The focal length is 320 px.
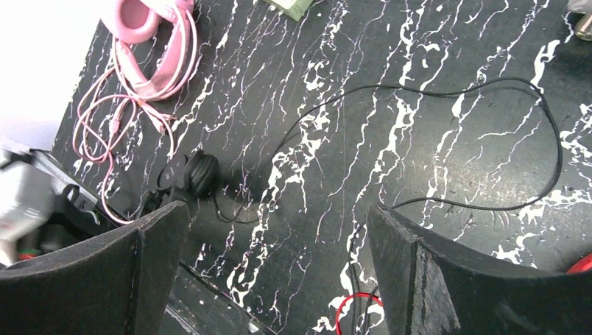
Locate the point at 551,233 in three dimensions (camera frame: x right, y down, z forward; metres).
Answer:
(0.238, 0.061, 0.296)

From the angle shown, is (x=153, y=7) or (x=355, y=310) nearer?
(x=355, y=310)

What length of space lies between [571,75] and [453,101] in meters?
0.103

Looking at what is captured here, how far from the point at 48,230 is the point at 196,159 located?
0.695 feet

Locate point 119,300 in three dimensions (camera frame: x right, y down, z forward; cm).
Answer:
(-5.0, 3.8, 8.9)

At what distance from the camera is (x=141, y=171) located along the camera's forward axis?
22.16 inches

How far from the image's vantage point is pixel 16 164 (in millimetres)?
220

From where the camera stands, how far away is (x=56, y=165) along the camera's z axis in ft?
2.282

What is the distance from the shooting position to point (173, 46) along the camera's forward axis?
0.508 metres

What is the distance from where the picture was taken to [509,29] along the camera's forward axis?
1.110ft

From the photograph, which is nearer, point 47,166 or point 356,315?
point 356,315

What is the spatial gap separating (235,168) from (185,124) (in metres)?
0.135

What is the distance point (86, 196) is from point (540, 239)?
727 millimetres

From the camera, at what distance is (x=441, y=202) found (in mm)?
342

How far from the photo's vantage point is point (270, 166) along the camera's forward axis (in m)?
0.445

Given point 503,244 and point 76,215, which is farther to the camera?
point 503,244

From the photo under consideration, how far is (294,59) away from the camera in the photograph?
1.490 feet
